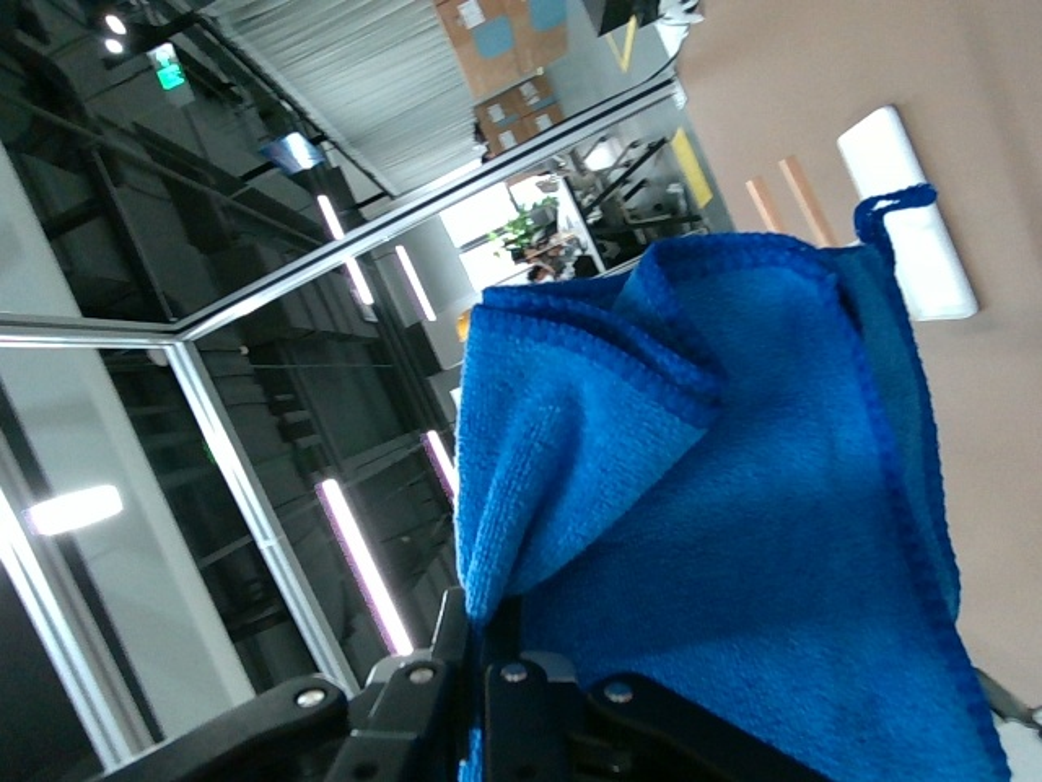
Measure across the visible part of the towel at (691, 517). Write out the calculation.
Physical span ≈ 12.0 cm
Edges: (457, 548), (940, 486)
Span in the image = √((940 − 457)² + (548 − 486)²) = 487 px
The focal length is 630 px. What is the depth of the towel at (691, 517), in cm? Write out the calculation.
Distance from the camera = focal length × physical span / span in the image = 630 × 12.0 / 487 = 15.5 cm
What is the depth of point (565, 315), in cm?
14.2
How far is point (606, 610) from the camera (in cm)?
14.7
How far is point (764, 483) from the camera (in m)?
0.149
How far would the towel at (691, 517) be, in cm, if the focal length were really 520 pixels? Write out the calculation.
Distance from the camera = focal length × physical span / span in the image = 520 × 12.0 / 487 = 12.8 cm
